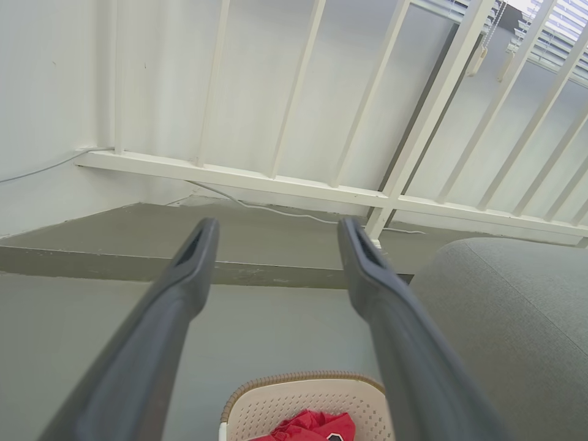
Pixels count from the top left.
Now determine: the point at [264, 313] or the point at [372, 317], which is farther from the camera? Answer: Farther: the point at [264, 313]
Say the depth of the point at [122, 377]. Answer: It's about 0.056 m away.
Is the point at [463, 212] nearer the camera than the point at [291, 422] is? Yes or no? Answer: No.
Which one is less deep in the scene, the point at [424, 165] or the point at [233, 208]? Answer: The point at [233, 208] is closer to the camera.
